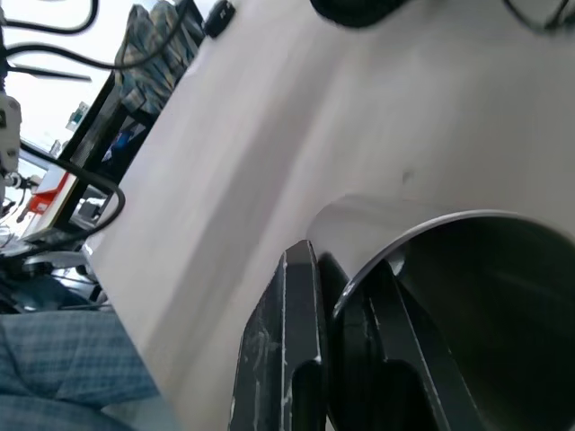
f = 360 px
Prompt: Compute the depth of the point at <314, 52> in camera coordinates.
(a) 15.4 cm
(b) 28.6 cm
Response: b

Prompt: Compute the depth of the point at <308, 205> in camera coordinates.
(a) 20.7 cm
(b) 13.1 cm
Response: a

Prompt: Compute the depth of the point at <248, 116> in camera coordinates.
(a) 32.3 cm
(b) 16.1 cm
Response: a

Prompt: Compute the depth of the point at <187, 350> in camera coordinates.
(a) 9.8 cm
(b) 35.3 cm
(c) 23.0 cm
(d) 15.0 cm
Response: c

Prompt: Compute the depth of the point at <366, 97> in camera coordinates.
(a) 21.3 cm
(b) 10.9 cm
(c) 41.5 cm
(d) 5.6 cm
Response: a

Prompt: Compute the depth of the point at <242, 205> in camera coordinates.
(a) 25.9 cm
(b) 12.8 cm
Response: a

